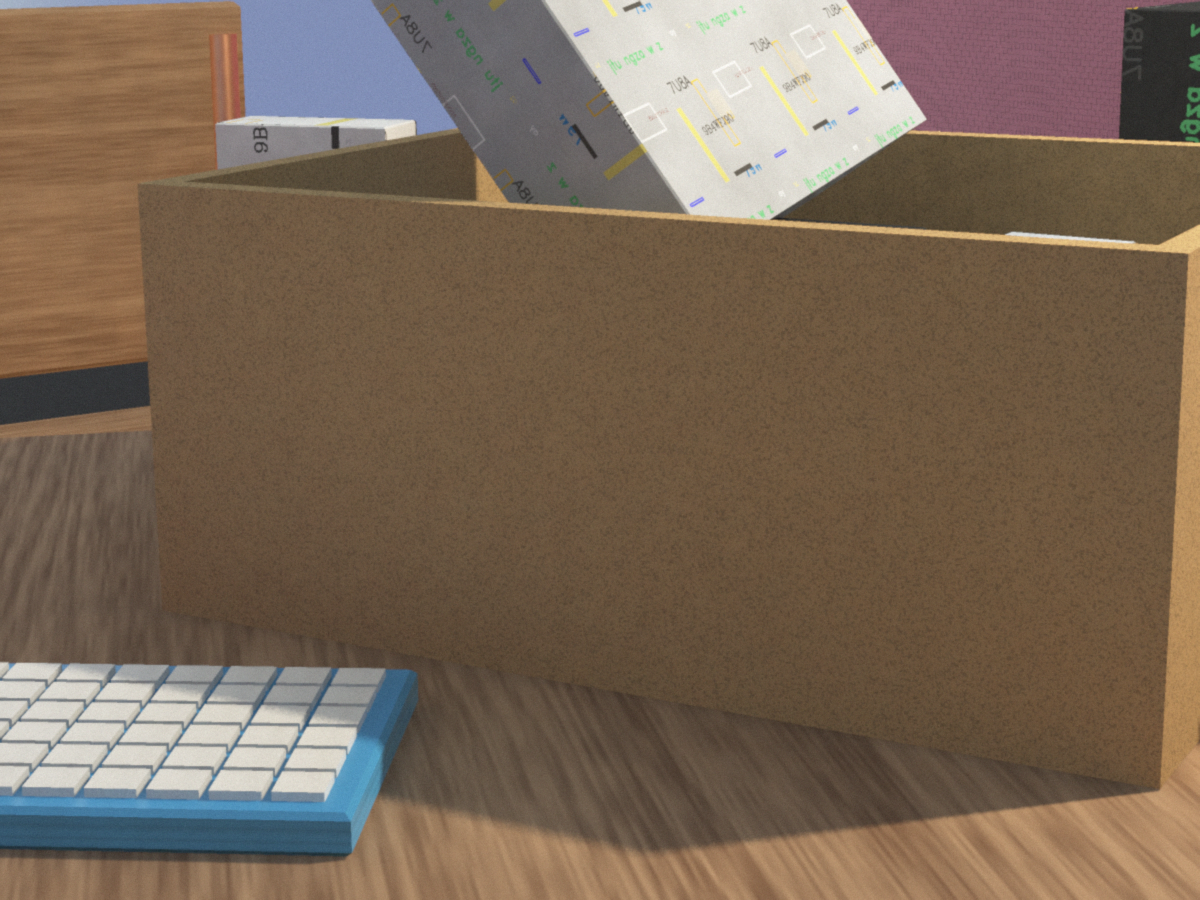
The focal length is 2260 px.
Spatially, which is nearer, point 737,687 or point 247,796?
point 247,796

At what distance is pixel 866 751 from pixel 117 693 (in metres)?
0.251

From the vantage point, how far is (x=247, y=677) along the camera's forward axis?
0.773m

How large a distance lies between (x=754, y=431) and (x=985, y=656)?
0.347 feet

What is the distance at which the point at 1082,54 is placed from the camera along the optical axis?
4815 mm

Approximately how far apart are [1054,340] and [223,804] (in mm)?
289

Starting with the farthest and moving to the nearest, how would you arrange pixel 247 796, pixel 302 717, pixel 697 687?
1. pixel 697 687
2. pixel 302 717
3. pixel 247 796

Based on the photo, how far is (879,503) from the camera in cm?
73.8

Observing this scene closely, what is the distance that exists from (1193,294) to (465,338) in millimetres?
257

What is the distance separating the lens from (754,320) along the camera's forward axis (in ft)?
2.445

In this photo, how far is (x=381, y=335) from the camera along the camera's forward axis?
0.819 m

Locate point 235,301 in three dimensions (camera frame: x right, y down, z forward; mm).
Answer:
(-137, -56, 849)

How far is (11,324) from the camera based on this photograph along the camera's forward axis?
2132 mm

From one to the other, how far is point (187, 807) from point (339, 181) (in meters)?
0.358

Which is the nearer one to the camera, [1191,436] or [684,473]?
[1191,436]

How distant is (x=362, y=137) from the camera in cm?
108.8

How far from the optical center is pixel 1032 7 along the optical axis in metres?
4.926

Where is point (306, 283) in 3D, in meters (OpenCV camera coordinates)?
(-0.108, -0.061, 0.831)

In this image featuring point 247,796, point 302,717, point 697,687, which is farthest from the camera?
point 697,687

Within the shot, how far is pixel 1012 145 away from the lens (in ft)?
3.241

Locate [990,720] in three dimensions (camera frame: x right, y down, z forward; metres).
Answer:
(0.127, 0.088, 0.735)

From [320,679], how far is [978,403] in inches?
9.47

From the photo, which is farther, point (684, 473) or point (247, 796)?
point (684, 473)
